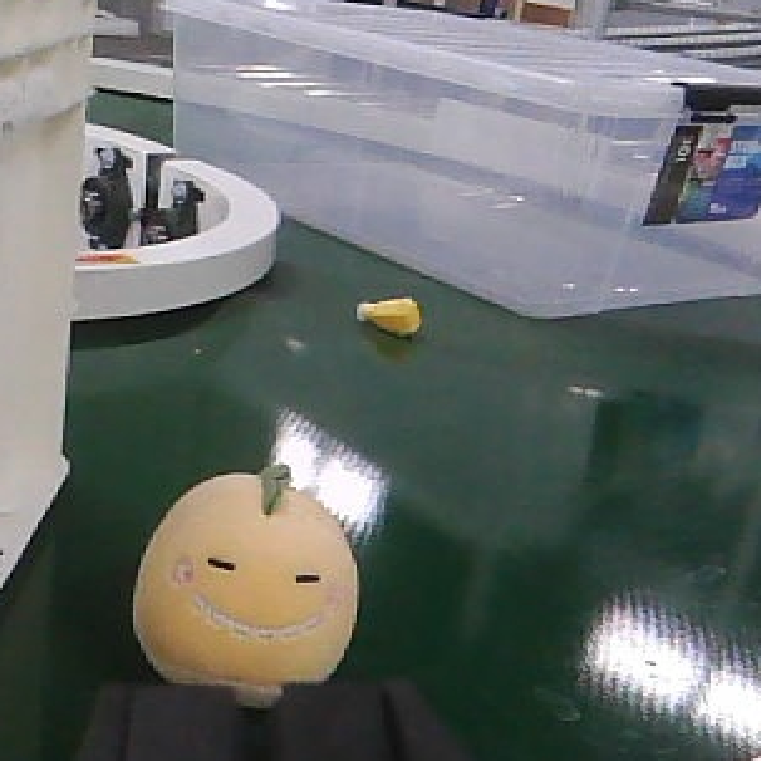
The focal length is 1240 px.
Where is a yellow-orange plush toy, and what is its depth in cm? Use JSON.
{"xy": [247, 571], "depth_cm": 38.2}
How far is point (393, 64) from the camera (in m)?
0.98
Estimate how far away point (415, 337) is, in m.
0.84
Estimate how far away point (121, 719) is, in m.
0.11
